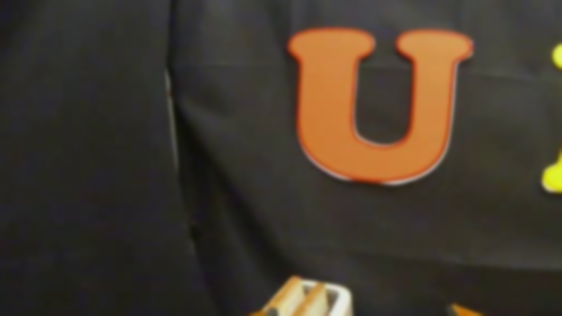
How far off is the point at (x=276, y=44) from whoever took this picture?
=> 0.632 meters
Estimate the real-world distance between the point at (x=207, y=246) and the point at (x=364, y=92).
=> 0.512 meters
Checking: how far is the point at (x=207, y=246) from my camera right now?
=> 0.766 meters
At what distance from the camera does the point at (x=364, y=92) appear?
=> 0.575 meters
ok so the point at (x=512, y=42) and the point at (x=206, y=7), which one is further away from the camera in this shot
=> the point at (x=206, y=7)
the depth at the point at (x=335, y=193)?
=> 0.625 meters
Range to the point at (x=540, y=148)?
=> 0.453 meters
